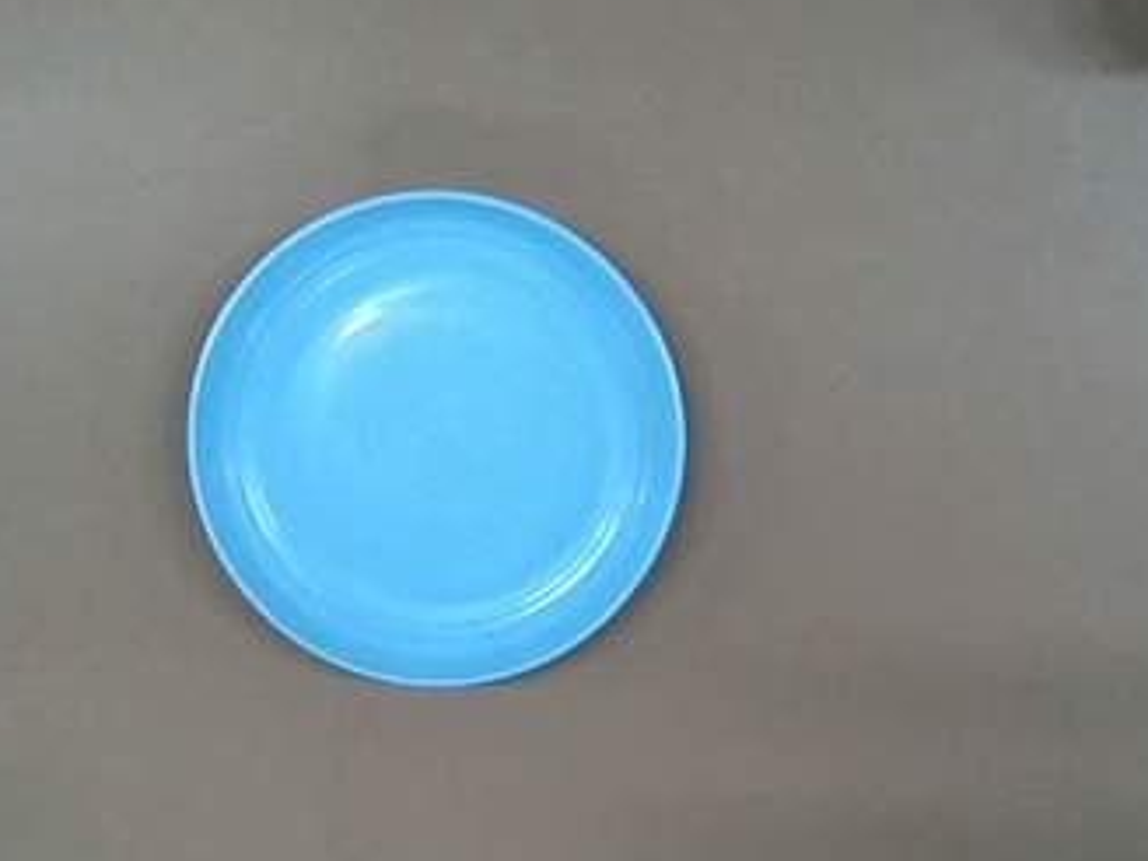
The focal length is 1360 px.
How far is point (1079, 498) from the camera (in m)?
0.57
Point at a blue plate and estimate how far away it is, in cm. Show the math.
Location: (439, 411)
Edge pixels: (190, 439), (684, 439)
Size in the image = 684 − 190 = 494 px
Physical size ≈ 19.9 cm
Depth = focal length × physical size / size in the image = 1360 × 19.9 / 494 = 54.8 cm
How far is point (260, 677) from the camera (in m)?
0.58
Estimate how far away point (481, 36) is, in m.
0.54
